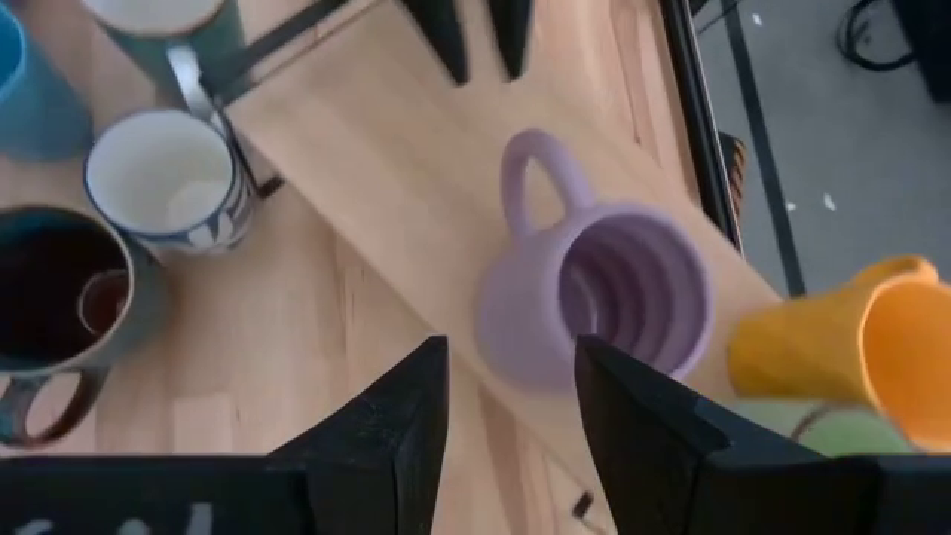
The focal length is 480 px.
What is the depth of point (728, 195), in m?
0.520
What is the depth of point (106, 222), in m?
0.282
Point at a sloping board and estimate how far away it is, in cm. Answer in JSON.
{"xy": [384, 140], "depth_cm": 29.8}
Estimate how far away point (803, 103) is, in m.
1.730
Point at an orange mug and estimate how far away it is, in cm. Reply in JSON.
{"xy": [850, 347], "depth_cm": 23.6}
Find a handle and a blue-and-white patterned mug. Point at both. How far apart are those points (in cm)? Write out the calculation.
Handle: at (57, 431), depth ≈ 29.6 cm
Blue-and-white patterned mug: at (170, 192), depth ≈ 30.3 cm
Gap across the image ≈ 16.3 cm
Depth gap = 30.3 - 29.6 = 0.7 cm
Total distance = sqrt(gap across the image^2 + depth gap^2) = sqrt(16.3^2 + 0.7^2) = 16.3 cm
